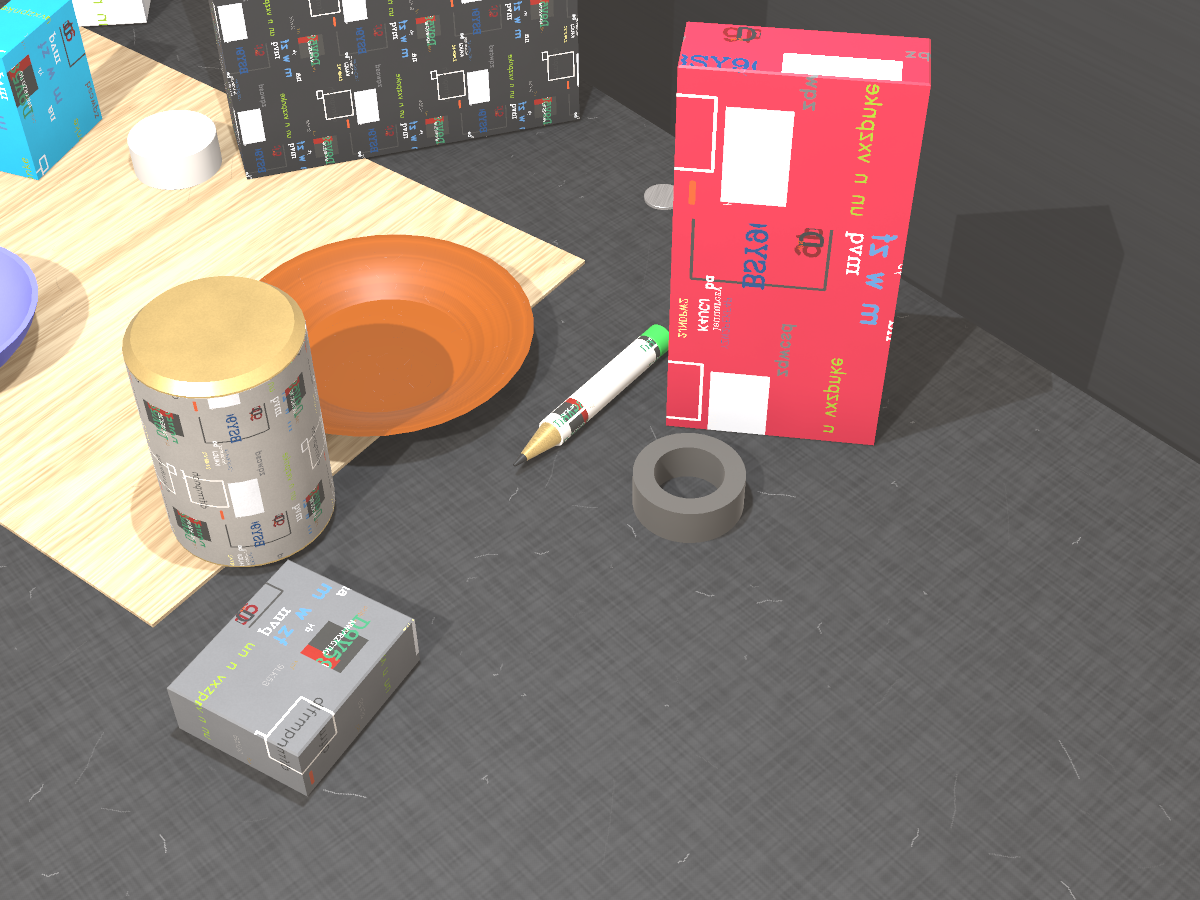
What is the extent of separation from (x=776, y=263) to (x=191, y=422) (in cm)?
25.4

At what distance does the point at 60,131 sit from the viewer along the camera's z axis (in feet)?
3.066

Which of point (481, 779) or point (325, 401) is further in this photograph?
point (325, 401)

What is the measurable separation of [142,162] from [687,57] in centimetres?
38.8

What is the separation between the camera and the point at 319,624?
2.191 ft

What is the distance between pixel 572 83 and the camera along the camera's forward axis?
948mm

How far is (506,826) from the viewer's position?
63.4 centimetres

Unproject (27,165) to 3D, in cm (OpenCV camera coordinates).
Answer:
(-32.0, -15.9, 92.2)

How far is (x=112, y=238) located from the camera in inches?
35.05

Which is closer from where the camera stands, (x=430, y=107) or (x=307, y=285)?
(x=307, y=285)

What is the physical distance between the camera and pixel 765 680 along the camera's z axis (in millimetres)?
682

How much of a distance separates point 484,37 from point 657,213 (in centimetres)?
13.7

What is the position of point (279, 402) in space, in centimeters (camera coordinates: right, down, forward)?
(-12.9, -1.9, 66.6)

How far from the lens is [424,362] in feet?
2.665

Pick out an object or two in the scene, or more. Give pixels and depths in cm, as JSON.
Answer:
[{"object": "plate", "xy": [405, 330], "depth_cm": 82.9}, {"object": "can", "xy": [232, 419], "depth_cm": 65.8}]

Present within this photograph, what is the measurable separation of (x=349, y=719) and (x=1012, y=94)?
0.644 meters

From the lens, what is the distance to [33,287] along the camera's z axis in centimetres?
81.1

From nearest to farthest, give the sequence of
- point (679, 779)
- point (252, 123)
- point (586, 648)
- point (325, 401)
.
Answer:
point (679, 779)
point (586, 648)
point (325, 401)
point (252, 123)
